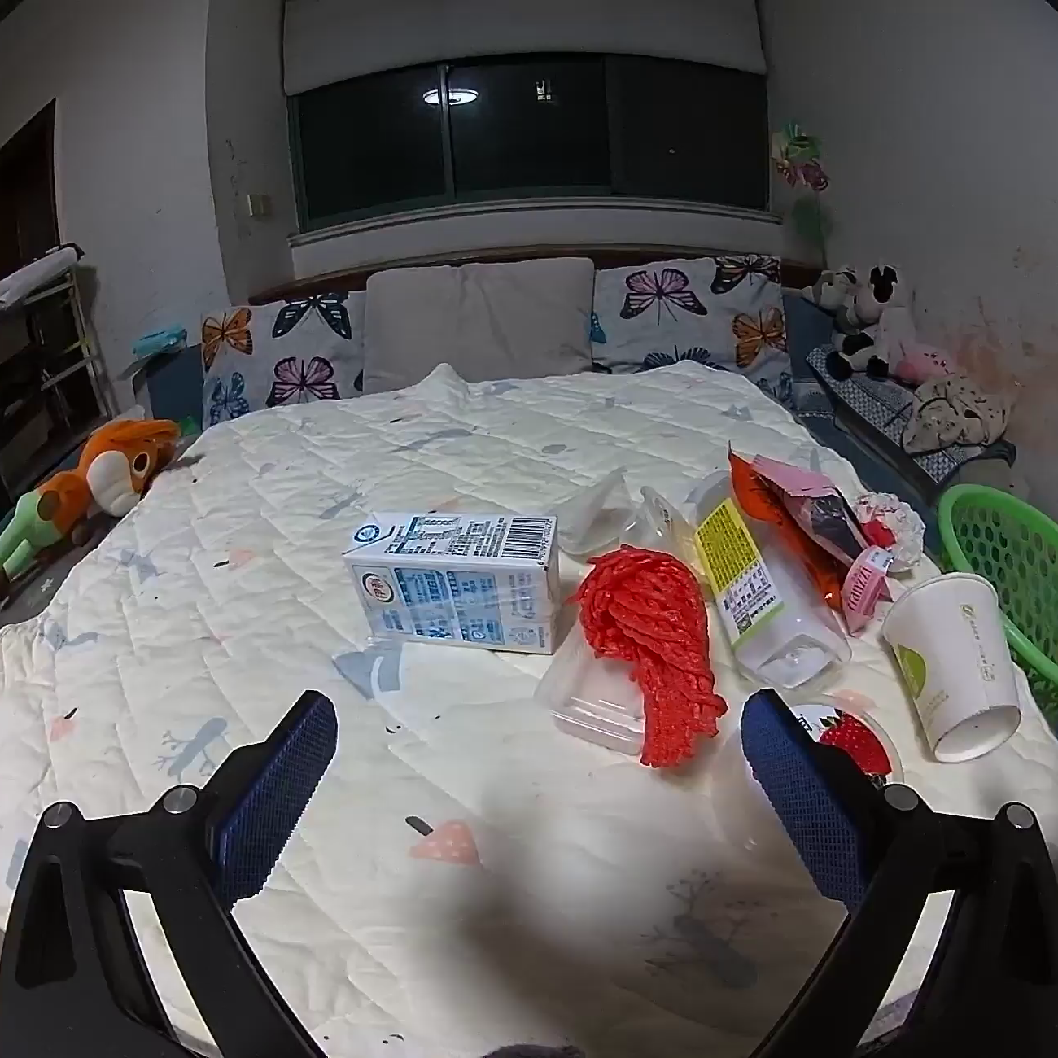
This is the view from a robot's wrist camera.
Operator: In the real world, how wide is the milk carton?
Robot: roughly 69 millimeters
